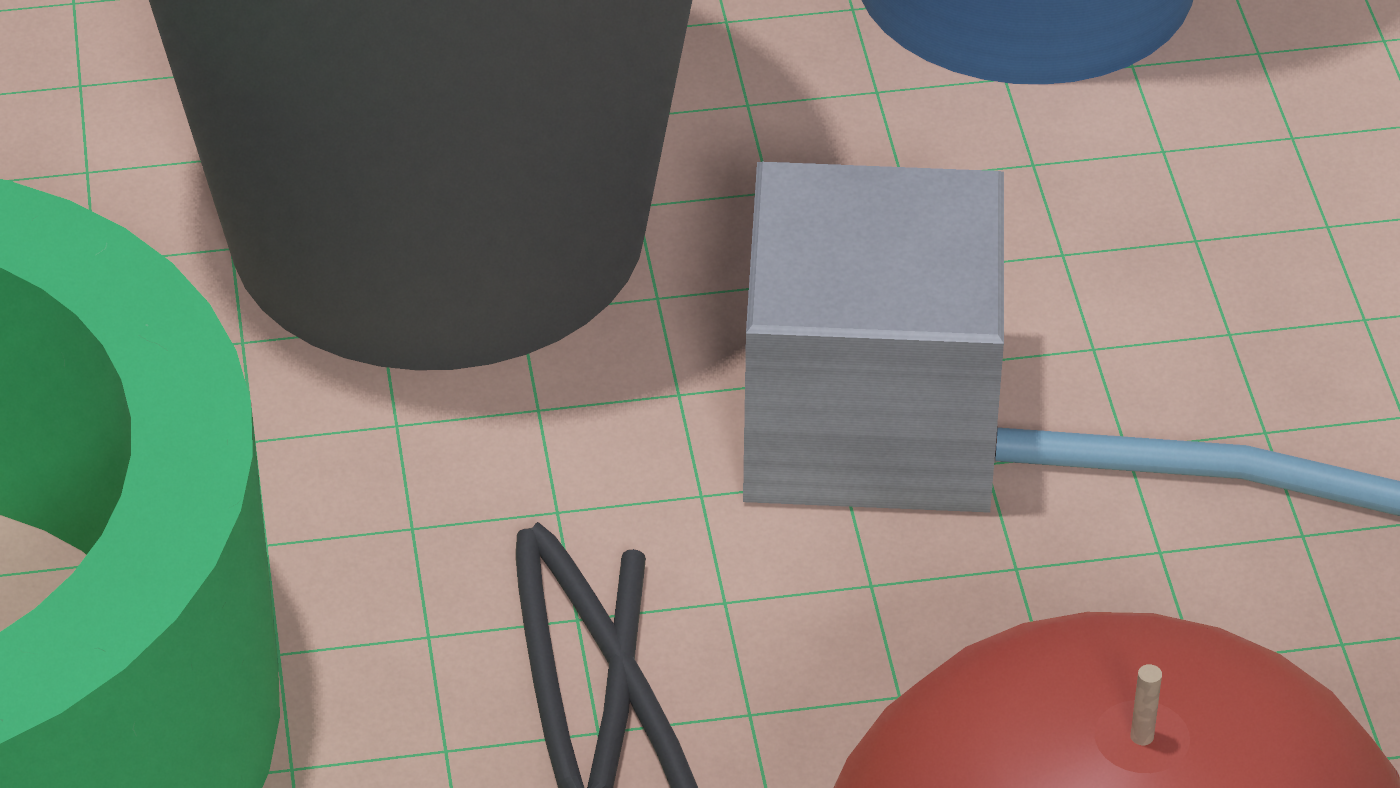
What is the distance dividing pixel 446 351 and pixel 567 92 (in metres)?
0.05

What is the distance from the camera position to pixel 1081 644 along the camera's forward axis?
1.458 feet

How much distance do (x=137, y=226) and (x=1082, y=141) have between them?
0.14m

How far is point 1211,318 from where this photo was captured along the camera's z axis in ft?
1.88

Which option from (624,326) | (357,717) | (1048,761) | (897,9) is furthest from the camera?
(897,9)

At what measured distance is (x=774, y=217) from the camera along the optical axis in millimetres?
537

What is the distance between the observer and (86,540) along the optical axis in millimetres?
536

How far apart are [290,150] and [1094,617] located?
0.452 ft

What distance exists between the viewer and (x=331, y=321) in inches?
22.01

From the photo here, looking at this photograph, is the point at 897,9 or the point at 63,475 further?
the point at 897,9

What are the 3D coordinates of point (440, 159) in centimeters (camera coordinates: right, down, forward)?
(-3.4, -3.0, 52.7)

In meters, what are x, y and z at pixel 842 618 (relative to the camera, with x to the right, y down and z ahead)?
(0.019, 0.029, 0.531)

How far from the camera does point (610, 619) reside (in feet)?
1.73

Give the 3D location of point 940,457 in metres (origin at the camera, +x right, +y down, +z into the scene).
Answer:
(0.032, 0.008, 0.537)

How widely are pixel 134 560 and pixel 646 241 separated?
13.1cm

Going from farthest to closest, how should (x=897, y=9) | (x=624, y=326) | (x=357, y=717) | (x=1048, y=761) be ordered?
(x=897, y=9), (x=624, y=326), (x=357, y=717), (x=1048, y=761)

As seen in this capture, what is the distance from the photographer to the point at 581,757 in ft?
1.69

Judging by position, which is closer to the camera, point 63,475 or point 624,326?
point 63,475

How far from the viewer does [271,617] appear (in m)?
0.51

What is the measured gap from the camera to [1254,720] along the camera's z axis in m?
0.43

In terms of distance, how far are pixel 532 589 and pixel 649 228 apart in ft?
0.25

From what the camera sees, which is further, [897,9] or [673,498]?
[897,9]
